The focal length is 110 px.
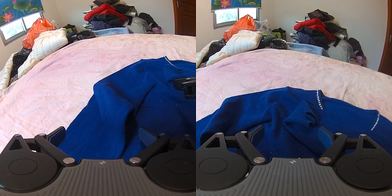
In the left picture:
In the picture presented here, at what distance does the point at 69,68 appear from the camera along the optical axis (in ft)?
1.394

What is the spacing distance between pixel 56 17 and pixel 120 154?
3.109 metres

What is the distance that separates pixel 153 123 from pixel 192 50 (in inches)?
18.10

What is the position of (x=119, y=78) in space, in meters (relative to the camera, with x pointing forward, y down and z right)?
(0.293, -0.051, 0.057)

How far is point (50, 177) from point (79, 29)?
2964 mm

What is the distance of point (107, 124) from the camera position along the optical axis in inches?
7.71

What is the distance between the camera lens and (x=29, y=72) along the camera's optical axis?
552mm

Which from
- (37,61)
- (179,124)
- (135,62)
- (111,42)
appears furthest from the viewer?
(37,61)

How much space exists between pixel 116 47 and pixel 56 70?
288 millimetres

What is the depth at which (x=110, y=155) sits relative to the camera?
0.513ft

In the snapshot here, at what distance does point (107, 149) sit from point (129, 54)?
363 mm

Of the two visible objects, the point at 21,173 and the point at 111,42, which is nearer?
the point at 21,173

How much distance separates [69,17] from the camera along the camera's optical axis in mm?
2210

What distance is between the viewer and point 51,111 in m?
0.268

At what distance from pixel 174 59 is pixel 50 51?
75.2cm

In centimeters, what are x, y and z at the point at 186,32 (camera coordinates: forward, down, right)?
(146.4, -136.4, 178.9)

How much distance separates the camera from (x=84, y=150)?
0.568 ft

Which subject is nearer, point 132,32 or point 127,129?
point 127,129

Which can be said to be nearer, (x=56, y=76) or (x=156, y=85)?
(x=156, y=85)

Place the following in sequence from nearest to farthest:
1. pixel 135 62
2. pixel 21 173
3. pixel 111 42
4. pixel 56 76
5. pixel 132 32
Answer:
pixel 21 173 → pixel 135 62 → pixel 56 76 → pixel 111 42 → pixel 132 32

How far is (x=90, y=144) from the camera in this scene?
0.180m

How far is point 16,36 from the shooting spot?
1483 millimetres

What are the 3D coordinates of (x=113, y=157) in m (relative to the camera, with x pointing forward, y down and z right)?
(0.152, 0.089, 0.022)
